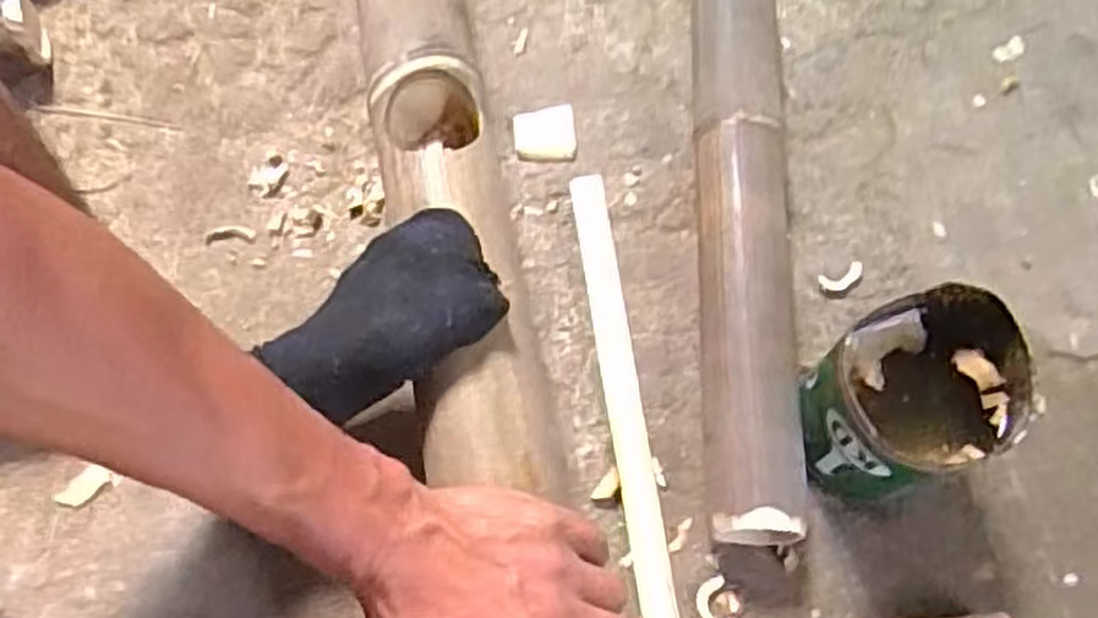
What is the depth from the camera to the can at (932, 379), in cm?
51.4
